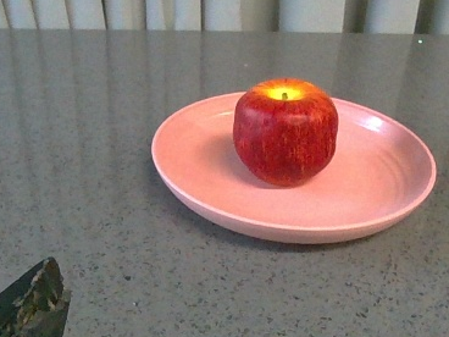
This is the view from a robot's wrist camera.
Query: In the approach direction, what's the distance between the fingertips and the plate at (381, 183)?
Options: 31 cm | 21 cm | 15 cm
Result: 21 cm
Query: Quick one: lateral offset from the jaws to the plate at (381, 183)?
Options: left: 11 cm | right: 11 cm
Result: right: 11 cm
